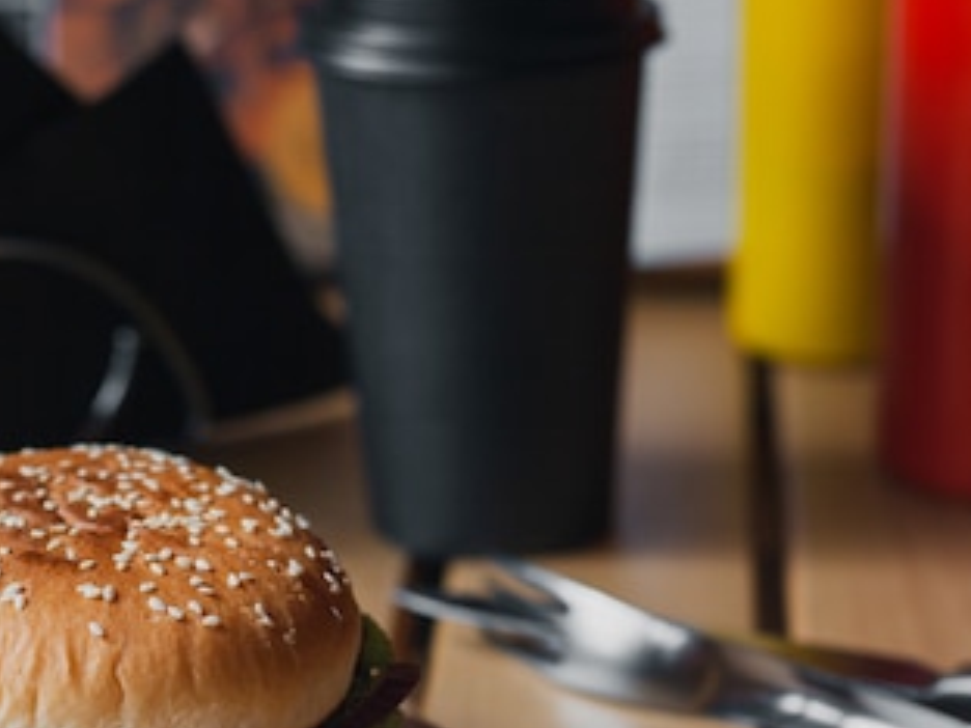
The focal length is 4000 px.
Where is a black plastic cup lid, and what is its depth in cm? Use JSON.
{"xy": [477, 7], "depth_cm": 95.5}
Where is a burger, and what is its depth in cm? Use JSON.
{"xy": [70, 701], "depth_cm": 76.7}
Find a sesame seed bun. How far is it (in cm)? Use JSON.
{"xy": [73, 614], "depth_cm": 78.0}
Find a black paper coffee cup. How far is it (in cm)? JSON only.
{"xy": [487, 228], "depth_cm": 98.0}
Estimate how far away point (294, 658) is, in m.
0.787
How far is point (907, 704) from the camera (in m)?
0.892
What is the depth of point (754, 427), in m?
1.139
